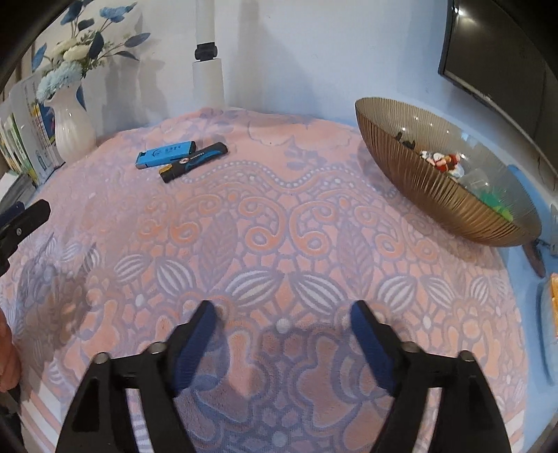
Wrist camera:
Input: In terms of distance to the camera, which is greater: the point at (347, 187) or the point at (437, 362)?
Output: the point at (347, 187)
Input: What's the range from the camera to the point at (276, 73) (meters)?
Output: 0.29 m
Input: Need to know if the point at (238, 86) is further from the camera than the point at (405, 388).
Output: yep
Input: So how far away from us is the point at (196, 275) in this picture (meters)?
Output: 0.13 m
Input: Tell me how far into the scene the point at (375, 180) sits, measured from the camera. (Unit: meters)
Output: 0.21 m
